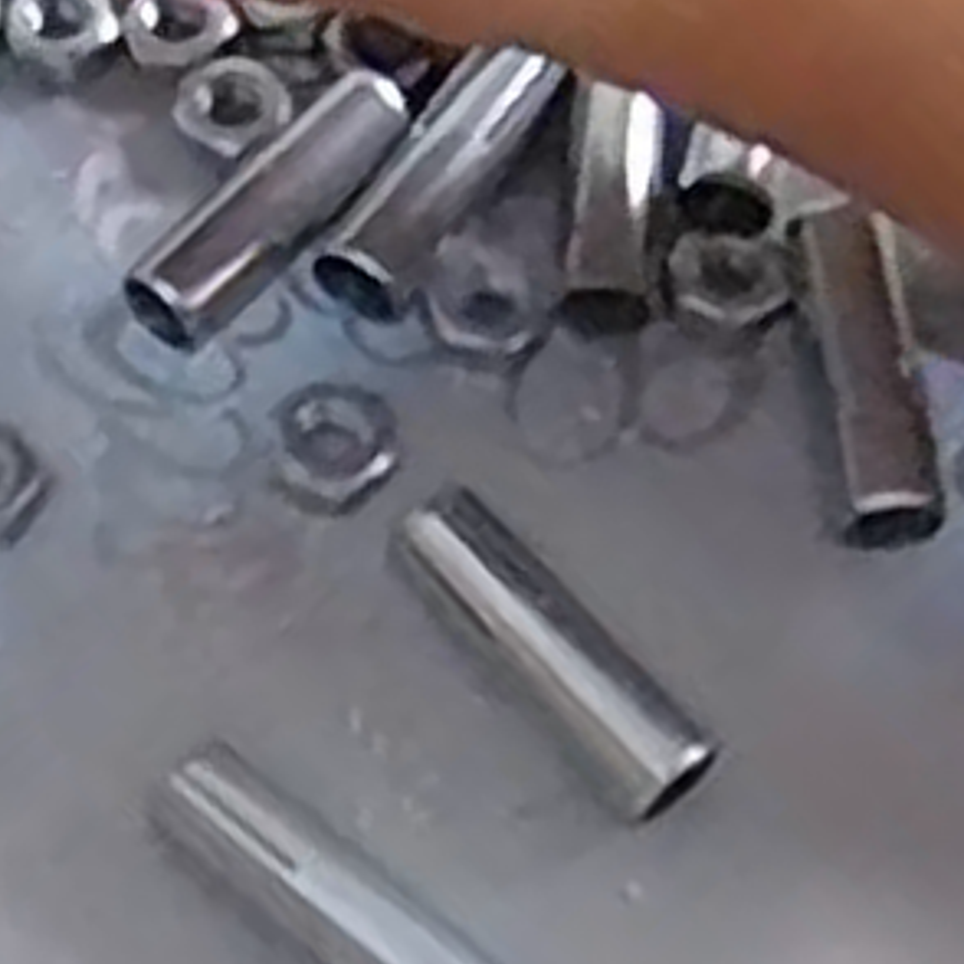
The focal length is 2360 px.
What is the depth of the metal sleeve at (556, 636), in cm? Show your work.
Edges: (414, 508), (684, 795)
Actual span ≈ 4.1 cm
Apparent span = √((684 - 414)² + (795 - 508)²) = 394 px
Depth = focal length · actual span / apparent span = 2360 · 4.1 / 394 = 24.6 cm
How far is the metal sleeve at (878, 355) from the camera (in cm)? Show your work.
Edges: (838, 204), (902, 545)
Actual span ≈ 3.8 cm
Apparent span = √((902 - 838)² + (545 - 204)²) = 347 px
Depth = focal length · actual span / apparent span = 2360 · 3.8 / 347 = 25.8 cm
